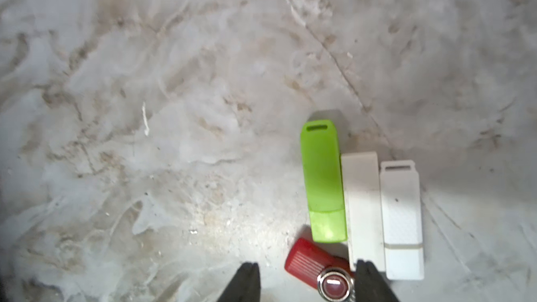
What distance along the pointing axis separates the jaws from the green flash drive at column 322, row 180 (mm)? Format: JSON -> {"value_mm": 44}
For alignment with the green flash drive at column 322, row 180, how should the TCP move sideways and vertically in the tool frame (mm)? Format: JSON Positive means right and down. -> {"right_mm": 6, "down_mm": -5}
